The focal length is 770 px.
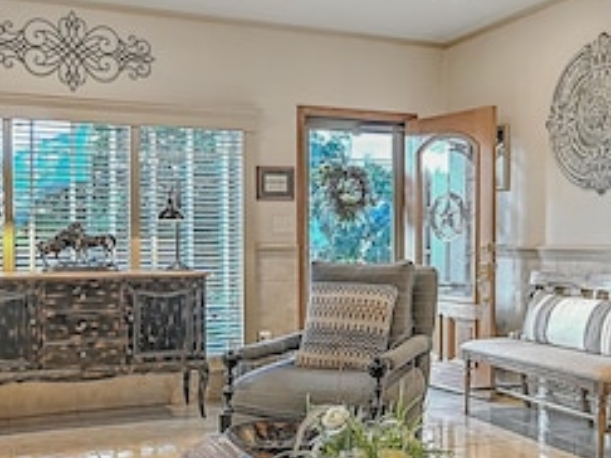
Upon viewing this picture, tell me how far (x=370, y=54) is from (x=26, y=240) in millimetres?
2881

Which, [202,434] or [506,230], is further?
[506,230]

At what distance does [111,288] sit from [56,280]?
1.05ft

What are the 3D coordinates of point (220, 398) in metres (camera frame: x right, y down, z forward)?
(-0.60, 1.20, 5.40)

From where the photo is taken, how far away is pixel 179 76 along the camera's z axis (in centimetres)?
537

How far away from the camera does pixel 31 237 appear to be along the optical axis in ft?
16.4

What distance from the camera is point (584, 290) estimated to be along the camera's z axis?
4.65 metres

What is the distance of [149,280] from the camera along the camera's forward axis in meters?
4.77

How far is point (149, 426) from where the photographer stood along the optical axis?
184 inches

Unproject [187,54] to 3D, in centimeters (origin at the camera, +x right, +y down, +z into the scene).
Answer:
(-82, -121, 539)

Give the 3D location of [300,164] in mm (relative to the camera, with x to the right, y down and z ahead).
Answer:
(-31, -473, 5699)

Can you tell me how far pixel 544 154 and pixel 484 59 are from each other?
3.30 ft

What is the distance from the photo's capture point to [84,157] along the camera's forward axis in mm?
5113

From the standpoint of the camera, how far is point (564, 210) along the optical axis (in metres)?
4.95

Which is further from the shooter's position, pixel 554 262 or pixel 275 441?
pixel 554 262

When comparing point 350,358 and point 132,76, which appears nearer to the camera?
point 350,358

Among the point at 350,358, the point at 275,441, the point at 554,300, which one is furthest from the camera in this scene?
the point at 554,300

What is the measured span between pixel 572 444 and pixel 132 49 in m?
3.74

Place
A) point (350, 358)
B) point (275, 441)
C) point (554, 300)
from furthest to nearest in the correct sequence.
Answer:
point (554, 300) → point (350, 358) → point (275, 441)

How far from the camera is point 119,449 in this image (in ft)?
13.7

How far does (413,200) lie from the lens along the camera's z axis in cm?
600

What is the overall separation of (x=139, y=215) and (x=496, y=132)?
2519 millimetres

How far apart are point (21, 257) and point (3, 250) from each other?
0.11m
